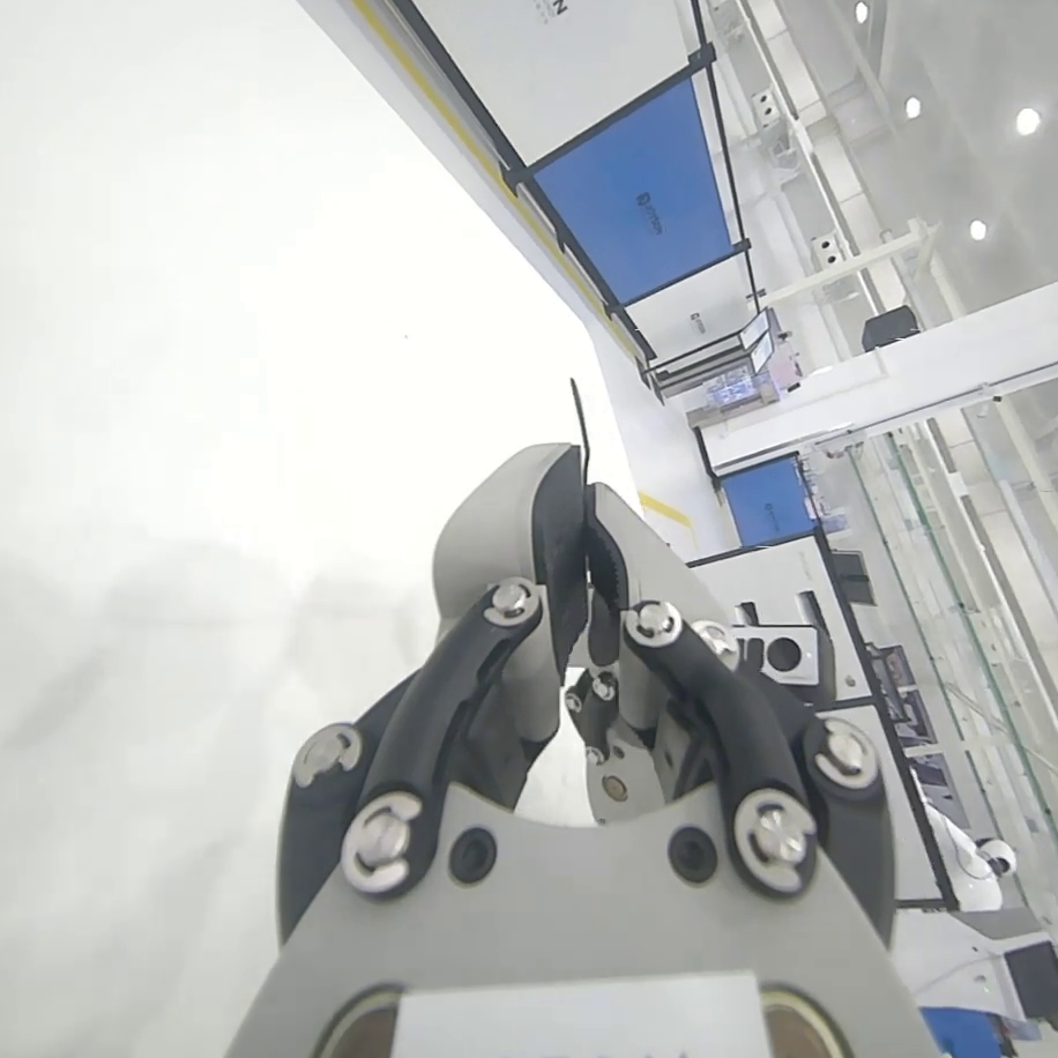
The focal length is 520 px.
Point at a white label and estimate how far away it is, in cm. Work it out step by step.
Pixel: (686, 1015)
Edges: (399, 1016), (761, 1016)
Size in pixels = 761 - 399 = 362 px
True size ≈ 3.4 cm
Depth = focal length · true size / size in pixels = 520 · 3.4 / 362 = 4.9 cm
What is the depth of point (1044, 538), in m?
4.292
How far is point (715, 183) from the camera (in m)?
2.661
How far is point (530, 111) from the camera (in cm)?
219.9
